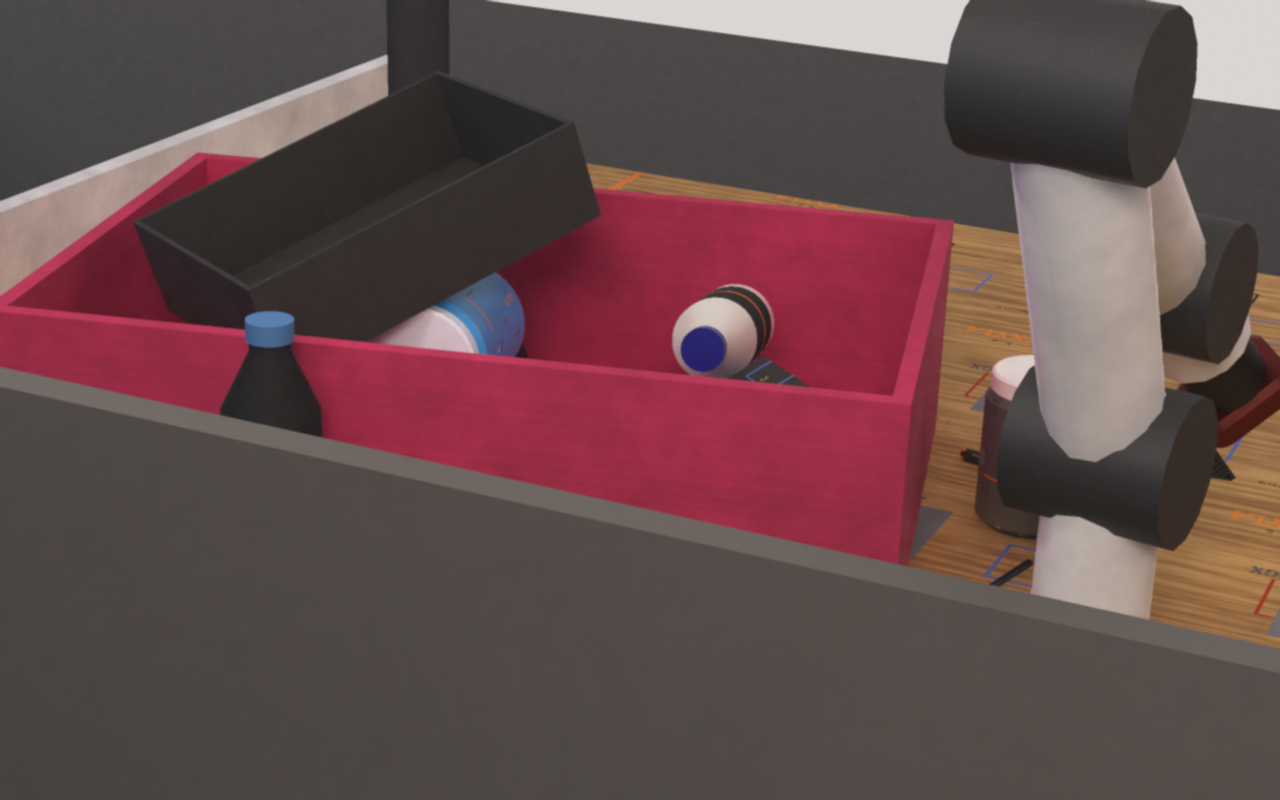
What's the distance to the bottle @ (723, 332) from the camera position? 1.67 meters
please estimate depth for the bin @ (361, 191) 1.81 meters
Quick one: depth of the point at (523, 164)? 1.66 meters
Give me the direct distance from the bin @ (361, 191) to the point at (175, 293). 0.17 meters
